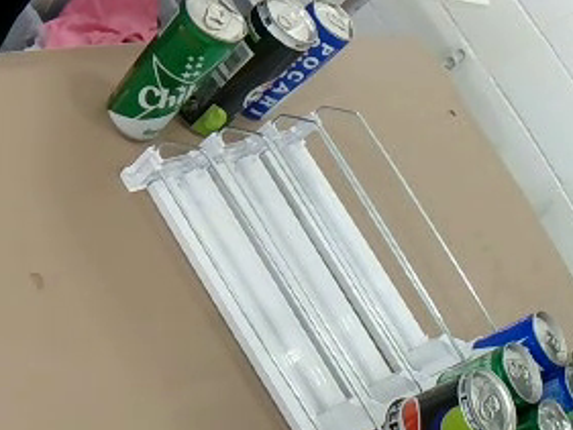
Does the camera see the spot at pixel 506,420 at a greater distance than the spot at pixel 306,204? No.
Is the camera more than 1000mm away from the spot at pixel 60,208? No.
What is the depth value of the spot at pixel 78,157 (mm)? 546mm.
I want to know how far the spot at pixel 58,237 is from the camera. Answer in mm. 497mm.
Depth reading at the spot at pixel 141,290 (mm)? 522mm.
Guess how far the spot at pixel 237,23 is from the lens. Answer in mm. 526mm.
